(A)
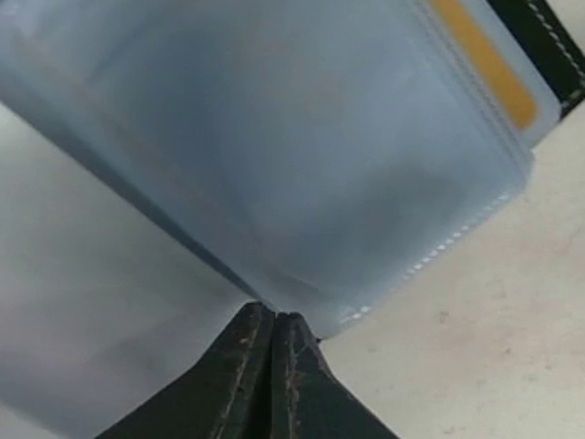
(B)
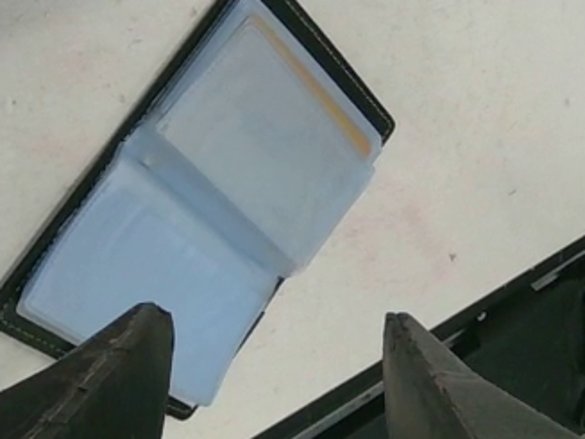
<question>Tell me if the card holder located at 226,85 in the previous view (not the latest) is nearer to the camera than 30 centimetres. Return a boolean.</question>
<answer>true</answer>
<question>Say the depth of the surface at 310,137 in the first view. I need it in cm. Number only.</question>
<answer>14.7</answer>
